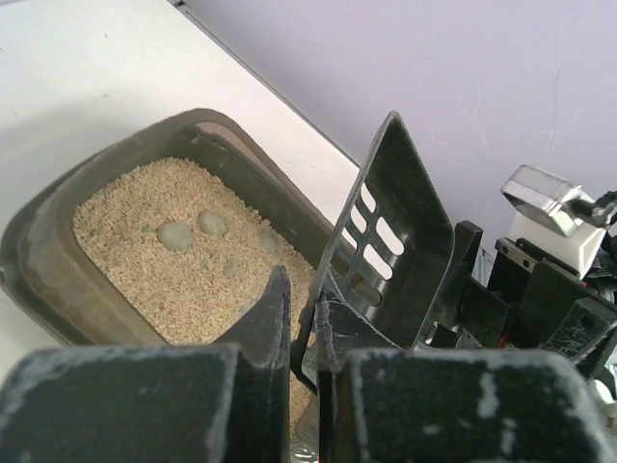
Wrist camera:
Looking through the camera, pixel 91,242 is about 32.4 cm away.
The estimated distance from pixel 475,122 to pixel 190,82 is 47.8 cm.
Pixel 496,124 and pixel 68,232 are 65.4 cm apart.
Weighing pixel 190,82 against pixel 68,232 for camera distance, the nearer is pixel 68,232.
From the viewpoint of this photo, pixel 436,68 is 61.7 cm away.
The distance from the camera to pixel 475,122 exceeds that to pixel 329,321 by 56.2 cm.
